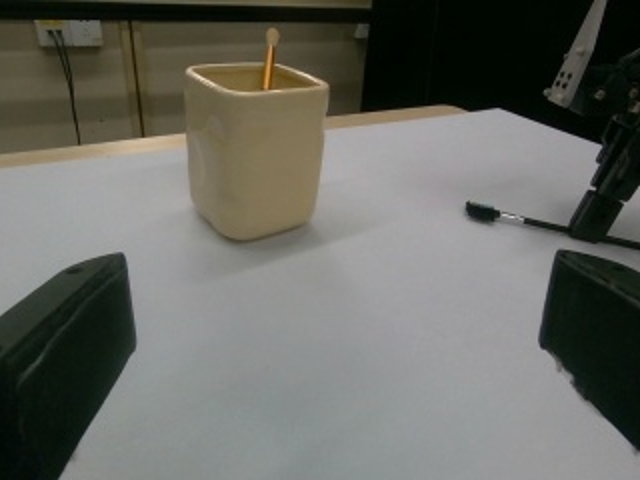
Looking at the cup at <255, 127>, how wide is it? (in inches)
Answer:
3.7 in
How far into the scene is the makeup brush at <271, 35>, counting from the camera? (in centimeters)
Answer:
33.1 cm
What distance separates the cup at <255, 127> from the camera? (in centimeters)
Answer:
26.9 cm
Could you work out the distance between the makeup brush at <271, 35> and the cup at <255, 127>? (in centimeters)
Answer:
10.7 cm
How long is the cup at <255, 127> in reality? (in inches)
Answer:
5.3 in
